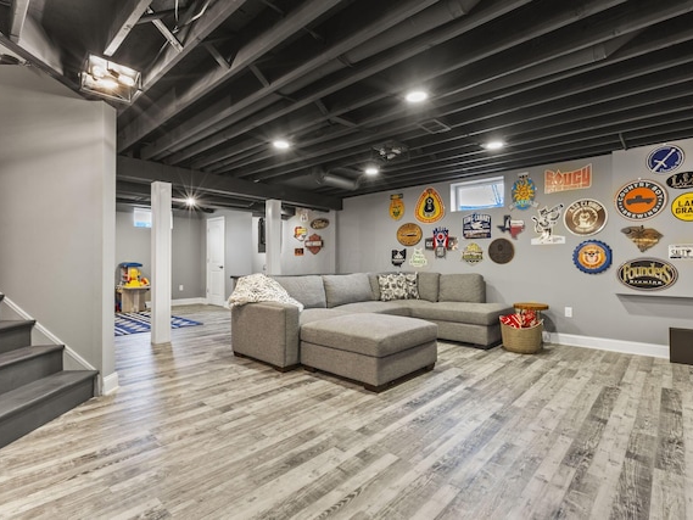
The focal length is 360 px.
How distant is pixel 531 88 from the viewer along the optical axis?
2.73 metres

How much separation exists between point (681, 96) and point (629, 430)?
2.56 meters

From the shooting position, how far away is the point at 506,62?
2397mm

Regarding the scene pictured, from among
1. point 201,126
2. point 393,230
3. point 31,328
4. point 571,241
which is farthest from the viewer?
point 393,230

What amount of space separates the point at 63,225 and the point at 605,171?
5541 millimetres

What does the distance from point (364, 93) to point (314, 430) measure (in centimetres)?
251

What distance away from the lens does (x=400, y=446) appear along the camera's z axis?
2.09m

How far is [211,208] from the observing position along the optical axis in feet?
29.4

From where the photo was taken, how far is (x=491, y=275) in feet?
17.1

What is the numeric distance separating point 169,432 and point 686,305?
503cm

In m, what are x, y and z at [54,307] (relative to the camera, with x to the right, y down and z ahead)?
(-2.29, 0.37, 2.92)

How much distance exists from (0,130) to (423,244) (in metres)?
5.06

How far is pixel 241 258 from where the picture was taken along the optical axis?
8527 mm

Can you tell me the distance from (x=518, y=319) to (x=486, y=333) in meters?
0.40

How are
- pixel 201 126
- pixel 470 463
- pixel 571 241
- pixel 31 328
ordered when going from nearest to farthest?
pixel 470 463, pixel 31 328, pixel 201 126, pixel 571 241

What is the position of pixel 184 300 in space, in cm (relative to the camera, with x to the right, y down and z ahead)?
(-391, 97, 891)

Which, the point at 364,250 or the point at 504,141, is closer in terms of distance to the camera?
the point at 504,141

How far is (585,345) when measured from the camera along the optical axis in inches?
175

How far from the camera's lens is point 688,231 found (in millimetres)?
3752

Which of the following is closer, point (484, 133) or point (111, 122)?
point (111, 122)

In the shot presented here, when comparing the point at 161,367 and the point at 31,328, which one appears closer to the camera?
the point at 31,328

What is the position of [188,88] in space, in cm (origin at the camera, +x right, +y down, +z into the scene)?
(-126, -136, 293)

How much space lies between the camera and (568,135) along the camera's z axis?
3.70 meters
